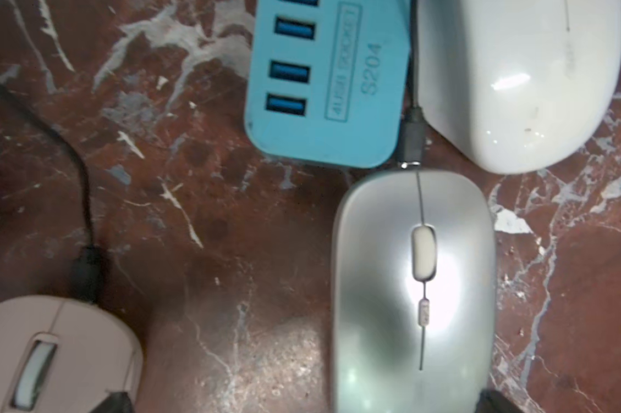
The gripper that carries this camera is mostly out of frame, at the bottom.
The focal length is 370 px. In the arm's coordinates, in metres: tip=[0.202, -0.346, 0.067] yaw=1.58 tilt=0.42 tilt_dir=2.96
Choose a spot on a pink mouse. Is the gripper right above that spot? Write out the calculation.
Pink mouse: at (35, 388)
Where the gripper would land: (291, 324)
Error right in the picture ≈ -0.083 m
Error up in the picture ≈ -0.006 m
Picture right, in the arm's axes = (cos(yaw), sin(yaw)) = (cos(1.58), sin(1.58)) = (-0.009, 1.000)
Picture up, in the arm's axes = (-sin(yaw), cos(yaw)) = (-1.000, -0.009)
Move = error right × picture right + error up × picture up = -0.083 × (-0.009, 1.000) + (-0.006) × (-1.000, -0.009) = (0.007, -0.083) m
Target = tip + move = (0.202, -0.346) + (0.007, -0.083) = (0.209, -0.429) m
Length of the move = √(0.007² + (-0.083)²) = 0.083 m
Lined up (within 0.02 m)? 0.083 ≥ 0.02, so no
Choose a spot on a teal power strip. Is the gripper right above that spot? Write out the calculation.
Teal power strip: at (321, 61)
Where the gripper would land: (291, 324)
Error right in the picture ≈ 0.008 m
Error up in the picture ≈ 0.090 m
Picture right, in the arm's axes = (cos(yaw), sin(yaw)) = (cos(1.58), sin(1.58)) = (-0.009, 1.000)
Picture up, in the arm's axes = (-sin(yaw), cos(yaw)) = (-1.000, -0.009)
Move = error right × picture right + error up × picture up = 0.008 × (-0.009, 1.000) + 0.090 × (-1.000, -0.009) = (-0.090, 0.007) m
Target = tip + move = (0.202, -0.346) + (-0.090, 0.007) = (0.112, -0.339) m
Length of the move = √((-0.090)² + 0.007²) = 0.090 m
Lined up (within 0.02 m)? 0.090 ≥ 0.02, so no
